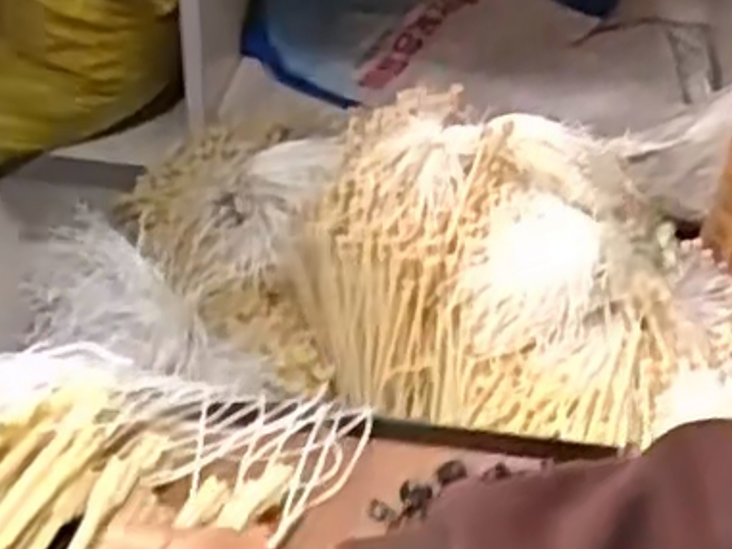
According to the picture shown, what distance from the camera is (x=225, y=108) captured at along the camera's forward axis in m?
1.75

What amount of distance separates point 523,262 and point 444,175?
0.18 meters

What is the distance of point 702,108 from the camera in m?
1.55

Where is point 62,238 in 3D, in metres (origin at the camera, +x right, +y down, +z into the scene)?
(-0.283, -0.035, 1.098)

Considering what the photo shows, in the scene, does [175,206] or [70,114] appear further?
[70,114]

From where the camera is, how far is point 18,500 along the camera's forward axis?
0.48m

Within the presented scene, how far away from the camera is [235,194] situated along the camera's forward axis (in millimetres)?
1369

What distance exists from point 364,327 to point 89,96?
2.182 ft

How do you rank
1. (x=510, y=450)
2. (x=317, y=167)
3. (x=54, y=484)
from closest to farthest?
(x=54, y=484) < (x=510, y=450) < (x=317, y=167)

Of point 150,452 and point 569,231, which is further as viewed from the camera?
point 569,231

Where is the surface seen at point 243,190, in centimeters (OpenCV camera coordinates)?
(-14.5, -10.1, 137.0)

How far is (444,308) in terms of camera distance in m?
1.18

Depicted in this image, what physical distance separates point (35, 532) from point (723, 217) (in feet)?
3.52

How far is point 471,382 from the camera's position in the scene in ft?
3.76

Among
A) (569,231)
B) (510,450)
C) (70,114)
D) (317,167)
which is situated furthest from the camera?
(70,114)

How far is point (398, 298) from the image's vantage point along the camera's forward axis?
118.9 centimetres

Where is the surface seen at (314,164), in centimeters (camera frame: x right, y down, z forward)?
(-6.1, -13.2, 136.3)

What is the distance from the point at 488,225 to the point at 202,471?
2.185 ft

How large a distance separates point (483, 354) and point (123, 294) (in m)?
0.34

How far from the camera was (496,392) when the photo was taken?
1.11m

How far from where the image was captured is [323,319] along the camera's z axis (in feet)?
4.07

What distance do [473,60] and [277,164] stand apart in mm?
555

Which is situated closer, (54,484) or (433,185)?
(54,484)
